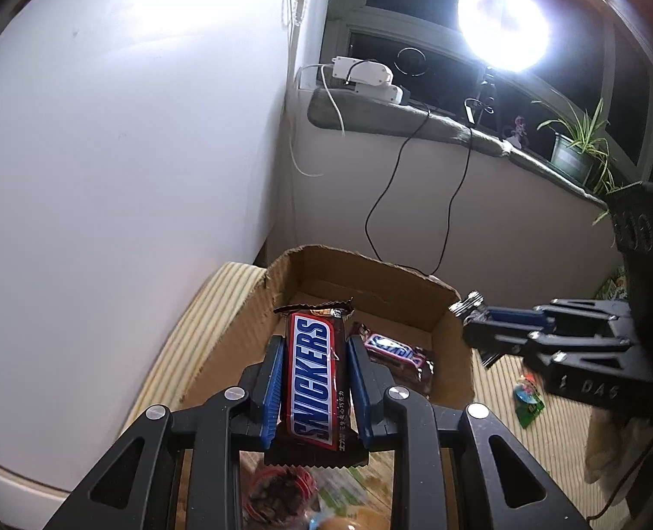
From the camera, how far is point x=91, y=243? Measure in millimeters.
approximately 117 mm
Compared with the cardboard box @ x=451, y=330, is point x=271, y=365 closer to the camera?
yep
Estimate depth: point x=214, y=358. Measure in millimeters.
approximately 147 mm
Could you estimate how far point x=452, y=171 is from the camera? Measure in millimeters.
approximately 483 mm
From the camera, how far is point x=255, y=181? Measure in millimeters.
approximately 413 mm
